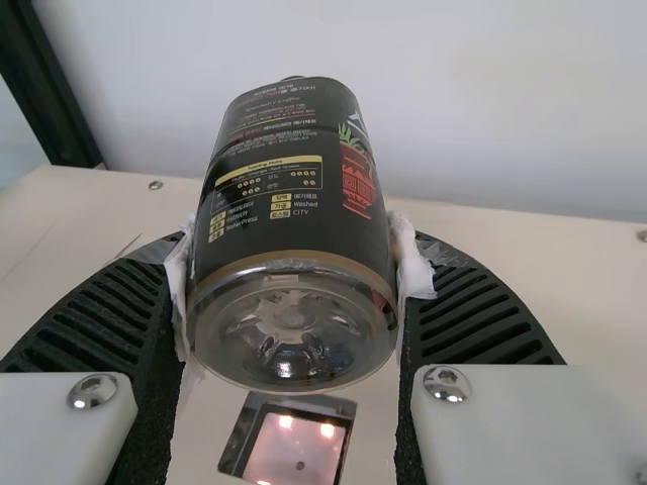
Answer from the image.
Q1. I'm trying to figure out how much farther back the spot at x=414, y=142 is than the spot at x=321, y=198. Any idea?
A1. 274 millimeters

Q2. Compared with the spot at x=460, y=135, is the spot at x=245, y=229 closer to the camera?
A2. Yes

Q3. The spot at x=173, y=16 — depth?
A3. 361 millimeters

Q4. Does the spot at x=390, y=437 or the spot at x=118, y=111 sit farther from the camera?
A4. The spot at x=118, y=111

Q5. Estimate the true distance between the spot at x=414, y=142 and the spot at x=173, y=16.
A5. 252 millimeters

